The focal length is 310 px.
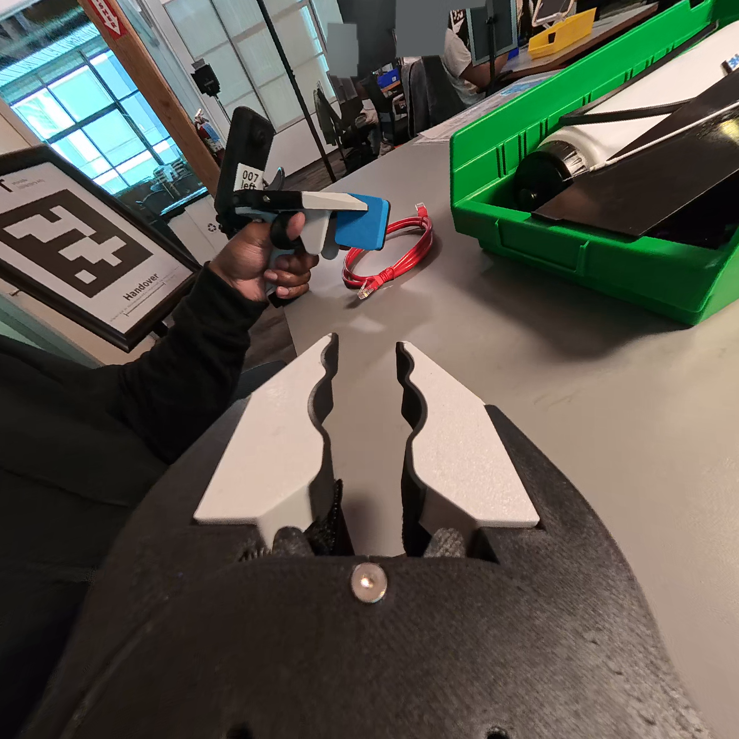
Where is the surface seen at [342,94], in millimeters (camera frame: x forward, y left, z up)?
(3343, 288, 2961)

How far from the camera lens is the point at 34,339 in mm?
1878

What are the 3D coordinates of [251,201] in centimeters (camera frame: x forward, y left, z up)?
(31.8, 12.1, 17.2)

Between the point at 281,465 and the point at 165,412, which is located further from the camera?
the point at 165,412

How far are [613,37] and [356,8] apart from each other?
3.34 m

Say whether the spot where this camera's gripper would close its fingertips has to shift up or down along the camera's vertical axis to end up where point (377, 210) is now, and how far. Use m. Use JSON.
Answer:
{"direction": "up", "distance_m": 0.143}

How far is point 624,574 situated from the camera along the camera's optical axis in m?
0.06

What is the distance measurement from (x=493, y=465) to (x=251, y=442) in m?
0.06

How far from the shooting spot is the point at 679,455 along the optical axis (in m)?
0.14

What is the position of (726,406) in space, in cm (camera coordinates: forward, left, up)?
(14.5, -16.6, -1.7)

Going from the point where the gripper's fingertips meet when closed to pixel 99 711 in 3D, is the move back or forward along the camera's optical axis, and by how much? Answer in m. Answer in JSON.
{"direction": "back", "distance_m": 0.115}

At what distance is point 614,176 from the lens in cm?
19.8

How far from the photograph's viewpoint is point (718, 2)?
273 millimetres

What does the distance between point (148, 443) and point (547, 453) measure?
41.7 cm

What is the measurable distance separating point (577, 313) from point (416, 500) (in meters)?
0.20

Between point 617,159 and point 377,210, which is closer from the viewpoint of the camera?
point 617,159

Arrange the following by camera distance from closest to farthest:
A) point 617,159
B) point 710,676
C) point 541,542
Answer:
point 541,542 → point 710,676 → point 617,159

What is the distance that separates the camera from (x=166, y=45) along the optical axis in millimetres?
4051

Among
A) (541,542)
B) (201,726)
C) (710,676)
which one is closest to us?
(201,726)

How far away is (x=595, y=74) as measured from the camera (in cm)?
27.2

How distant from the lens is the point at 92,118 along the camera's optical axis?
3.88 m

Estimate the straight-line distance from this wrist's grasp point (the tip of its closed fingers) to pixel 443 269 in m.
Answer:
0.20

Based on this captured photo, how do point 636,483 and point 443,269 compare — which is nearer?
point 636,483

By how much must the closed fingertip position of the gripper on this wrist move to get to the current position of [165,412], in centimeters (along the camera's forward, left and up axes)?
(22.0, 24.3, -6.6)

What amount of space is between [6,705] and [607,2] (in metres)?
5.74

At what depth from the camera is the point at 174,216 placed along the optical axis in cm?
343.2

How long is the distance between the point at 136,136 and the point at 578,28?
195.86 inches
